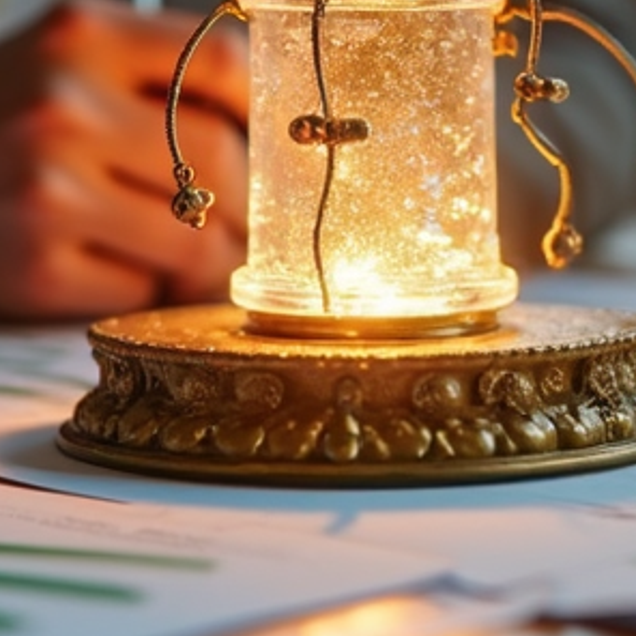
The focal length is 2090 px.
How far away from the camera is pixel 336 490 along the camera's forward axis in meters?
0.66

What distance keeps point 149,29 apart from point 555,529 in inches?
22.1

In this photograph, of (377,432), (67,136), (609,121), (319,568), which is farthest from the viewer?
(609,121)

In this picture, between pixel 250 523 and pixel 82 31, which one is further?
pixel 82 31

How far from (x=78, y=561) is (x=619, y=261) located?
907 mm

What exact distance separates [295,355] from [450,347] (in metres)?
0.05

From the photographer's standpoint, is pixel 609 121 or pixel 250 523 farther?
pixel 609 121

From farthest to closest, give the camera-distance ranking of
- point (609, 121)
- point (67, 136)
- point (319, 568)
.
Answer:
point (609, 121) → point (67, 136) → point (319, 568)

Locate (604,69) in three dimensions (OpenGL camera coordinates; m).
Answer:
(0.20, 0.18, -1.48)

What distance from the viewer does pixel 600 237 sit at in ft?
5.01

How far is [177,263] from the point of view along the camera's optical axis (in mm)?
1103

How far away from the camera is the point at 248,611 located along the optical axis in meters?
0.52

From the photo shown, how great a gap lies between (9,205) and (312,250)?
38cm

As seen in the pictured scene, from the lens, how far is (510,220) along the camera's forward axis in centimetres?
125

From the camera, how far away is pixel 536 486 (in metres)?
0.67

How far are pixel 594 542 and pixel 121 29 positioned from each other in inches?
22.9

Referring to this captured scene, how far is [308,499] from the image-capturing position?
0.65 meters

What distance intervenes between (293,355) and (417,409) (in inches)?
1.7

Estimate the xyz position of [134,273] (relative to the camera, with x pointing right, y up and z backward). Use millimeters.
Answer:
(-97, 23, -1111)

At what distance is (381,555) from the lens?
0.57 meters

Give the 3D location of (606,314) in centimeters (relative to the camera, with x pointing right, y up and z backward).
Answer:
(11, 0, -77)

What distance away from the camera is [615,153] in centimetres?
145

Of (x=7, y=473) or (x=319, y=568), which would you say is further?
(x=7, y=473)
